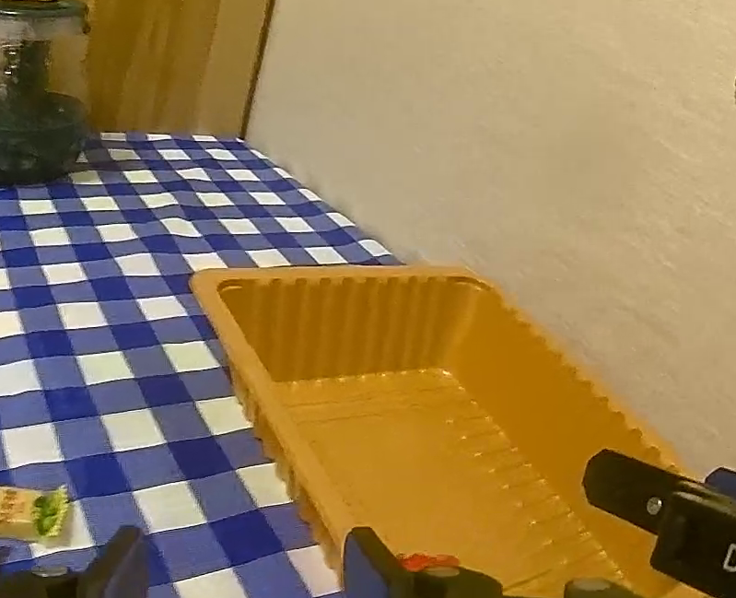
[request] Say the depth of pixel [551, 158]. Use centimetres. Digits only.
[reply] 47.7
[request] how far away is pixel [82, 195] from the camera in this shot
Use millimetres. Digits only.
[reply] 555
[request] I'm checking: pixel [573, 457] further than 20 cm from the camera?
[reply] Yes.
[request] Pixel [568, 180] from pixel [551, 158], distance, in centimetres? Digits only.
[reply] 2.1
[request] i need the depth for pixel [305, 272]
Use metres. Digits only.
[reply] 0.396
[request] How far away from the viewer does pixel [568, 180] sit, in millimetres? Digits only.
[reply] 469
